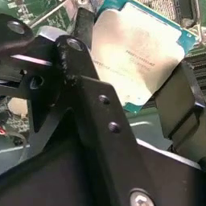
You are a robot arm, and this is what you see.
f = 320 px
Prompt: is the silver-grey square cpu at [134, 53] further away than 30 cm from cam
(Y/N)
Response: N

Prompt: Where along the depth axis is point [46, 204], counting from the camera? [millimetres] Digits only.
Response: 64

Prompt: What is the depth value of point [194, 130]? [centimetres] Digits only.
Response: 11.9

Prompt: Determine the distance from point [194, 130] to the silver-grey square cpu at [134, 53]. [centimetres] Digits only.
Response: 4.3

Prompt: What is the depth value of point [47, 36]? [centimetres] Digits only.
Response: 11.9

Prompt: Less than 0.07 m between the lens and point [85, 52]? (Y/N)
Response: N

